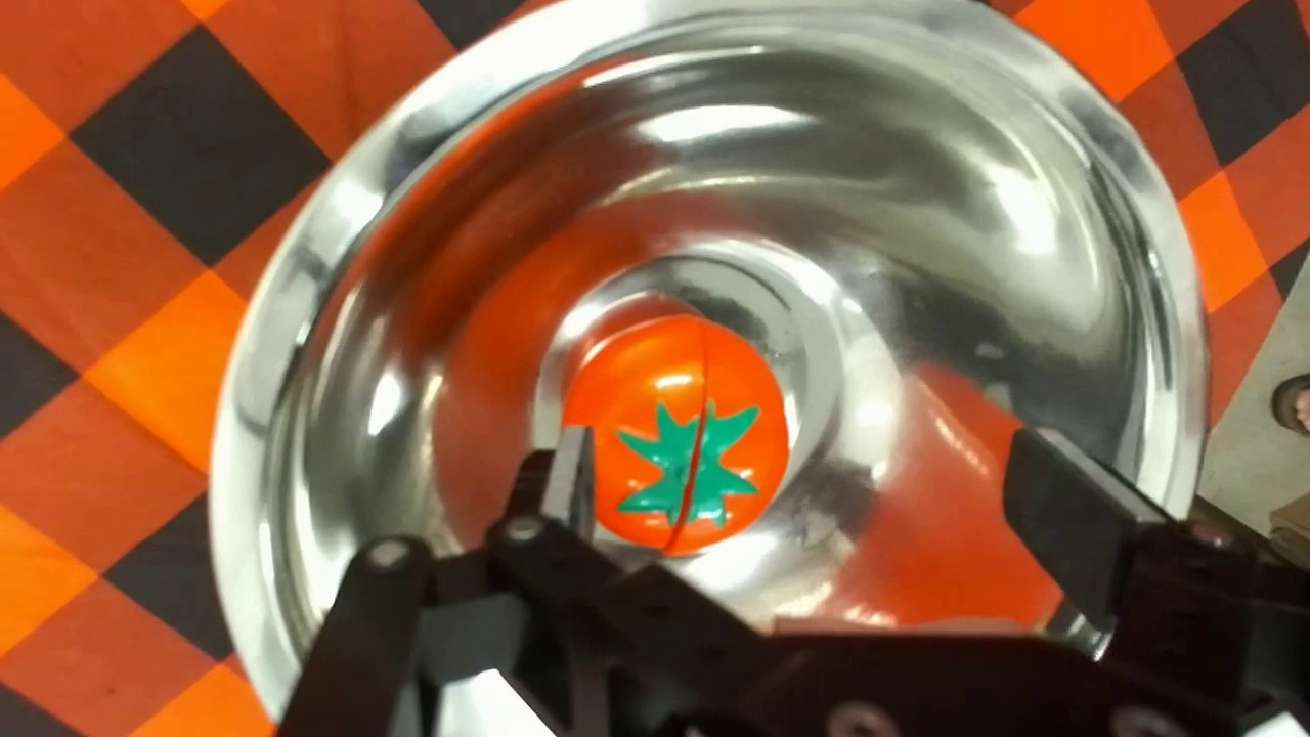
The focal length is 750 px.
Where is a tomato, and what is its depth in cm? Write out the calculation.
Position in the image: (655, 395)
Opposite edges: (645, 323), (717, 542)
Size in the image = √((717 - 645)² + (542 - 323)²) = 231 px
Physical size ≈ 5.7 cm
Depth = focal length × physical size / size in the image = 750 × 5.7 / 231 = 18.5 cm
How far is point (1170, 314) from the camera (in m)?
0.158
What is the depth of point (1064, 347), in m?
0.177
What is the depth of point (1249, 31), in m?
0.222
